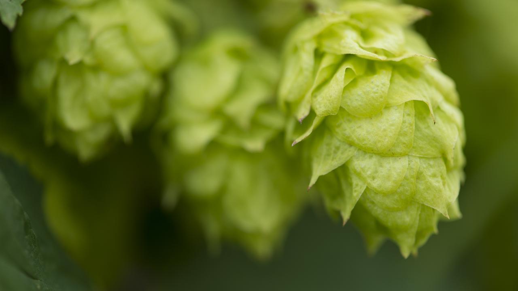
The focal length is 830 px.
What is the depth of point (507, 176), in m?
0.183
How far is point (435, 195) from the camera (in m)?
0.116
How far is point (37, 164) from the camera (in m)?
0.137
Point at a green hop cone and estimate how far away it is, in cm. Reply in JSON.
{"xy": [230, 144], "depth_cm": 13.6}
